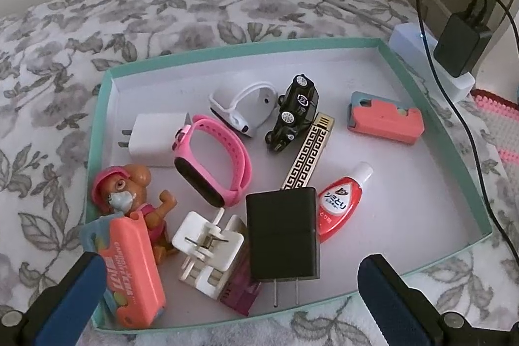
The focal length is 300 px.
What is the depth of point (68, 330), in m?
0.069
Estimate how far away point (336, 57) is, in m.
0.296
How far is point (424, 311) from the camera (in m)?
0.064
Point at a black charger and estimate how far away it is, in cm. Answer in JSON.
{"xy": [281, 238], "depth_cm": 16.5}
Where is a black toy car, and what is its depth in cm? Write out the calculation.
Position in the image: (293, 111)
Edge pixels: (278, 105), (308, 128)
Size in pixels = sqrt((308 - 278)^2 + (128 - 105)^2) = 38 px
Physical size ≈ 2.9 cm
Distance = focal length * physical size / size in pixels = 300 * 2.9 / 38 = 22.9 cm
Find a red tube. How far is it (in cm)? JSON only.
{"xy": [340, 207], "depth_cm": 19.3}
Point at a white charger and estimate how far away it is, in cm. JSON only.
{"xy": [155, 140], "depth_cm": 22.1}
